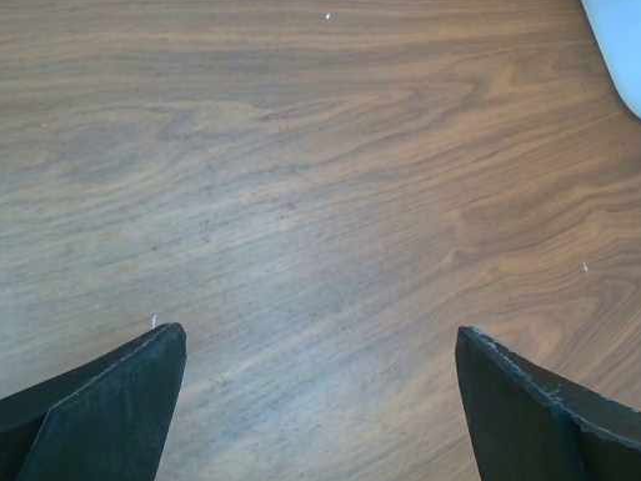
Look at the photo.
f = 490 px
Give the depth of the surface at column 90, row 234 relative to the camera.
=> approximately 253 mm
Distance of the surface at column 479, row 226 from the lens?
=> approximately 351 mm
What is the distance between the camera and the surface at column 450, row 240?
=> approximately 339 mm
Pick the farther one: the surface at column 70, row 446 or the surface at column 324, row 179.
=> the surface at column 324, row 179
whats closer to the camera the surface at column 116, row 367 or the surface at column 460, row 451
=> the surface at column 116, row 367
